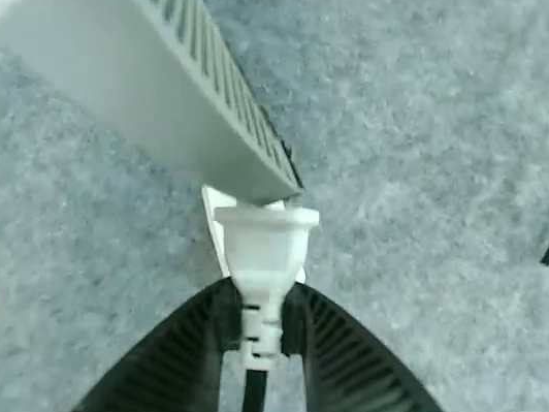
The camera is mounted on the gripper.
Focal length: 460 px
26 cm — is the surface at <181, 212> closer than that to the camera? Yep.
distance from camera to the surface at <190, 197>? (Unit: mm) It's 192 mm away.
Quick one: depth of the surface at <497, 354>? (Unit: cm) I'd estimate 18.8 cm.
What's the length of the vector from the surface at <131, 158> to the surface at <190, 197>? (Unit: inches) I get 1.1 in.
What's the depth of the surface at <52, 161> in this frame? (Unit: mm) I'd estimate 191 mm.
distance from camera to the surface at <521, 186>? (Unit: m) About 0.193 m.
